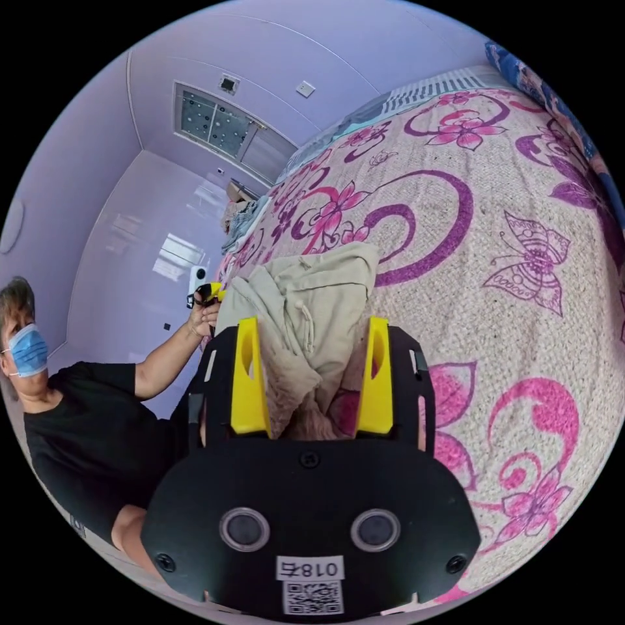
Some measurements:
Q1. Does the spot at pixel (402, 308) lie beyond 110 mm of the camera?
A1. Yep.

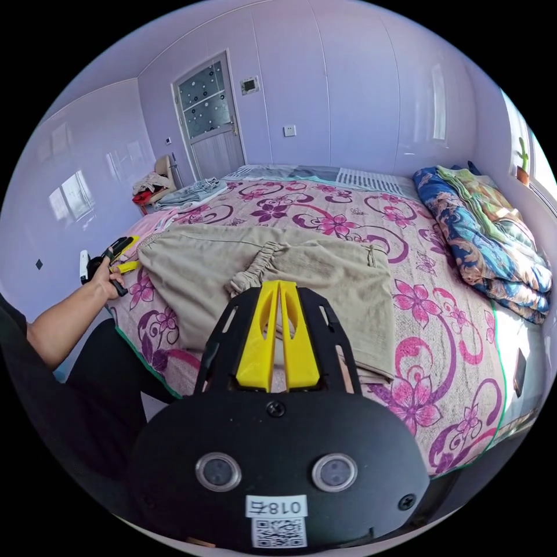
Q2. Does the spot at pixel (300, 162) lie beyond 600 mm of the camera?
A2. Yep.

